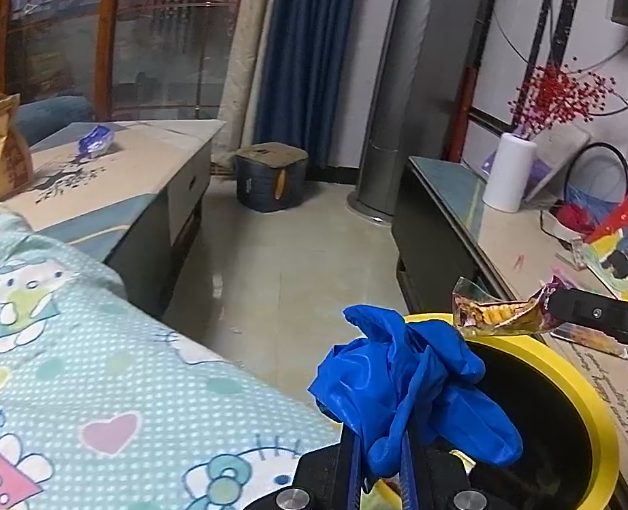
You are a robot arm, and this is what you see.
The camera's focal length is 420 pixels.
measured depth of the point at <543, 408>	36.8 cm
the point at <351, 502> z-depth	7.3 cm
farther one between the point at <185, 419> and the point at <540, 391>	The point at <540, 391>
the point at <498, 223> observed depth	89.9 cm
the point at <185, 419> → the point at <543, 408> length	35.6 cm
farther of the point at <588, 419> and the point at <247, 92>	The point at <247, 92>
